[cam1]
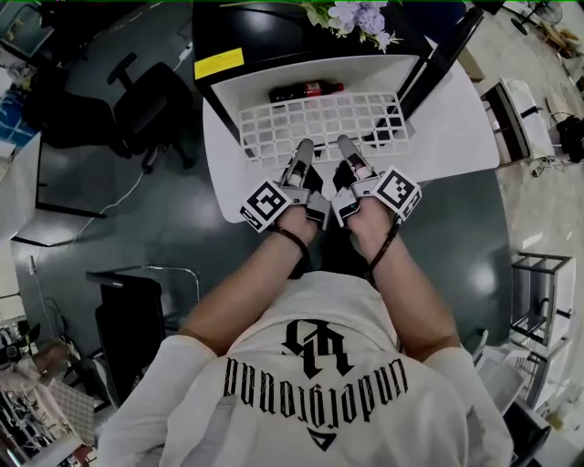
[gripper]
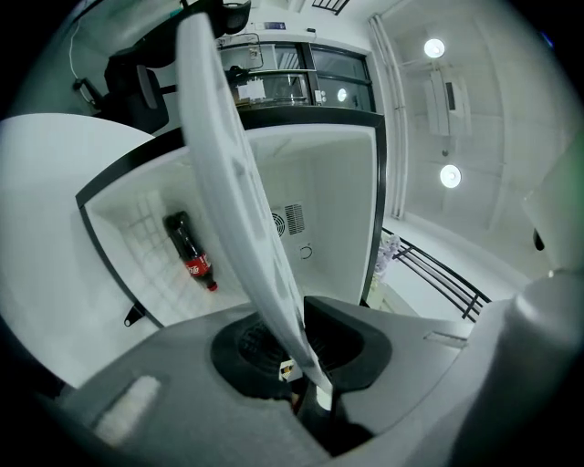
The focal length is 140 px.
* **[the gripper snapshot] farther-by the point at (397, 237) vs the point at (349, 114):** 17cm
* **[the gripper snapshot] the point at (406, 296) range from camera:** 144cm
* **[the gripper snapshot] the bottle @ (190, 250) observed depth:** 29cm
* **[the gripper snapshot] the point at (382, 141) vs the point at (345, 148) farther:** The point at (345, 148)
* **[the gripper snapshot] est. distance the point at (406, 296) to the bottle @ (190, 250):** 228cm
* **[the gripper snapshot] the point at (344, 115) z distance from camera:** 13cm
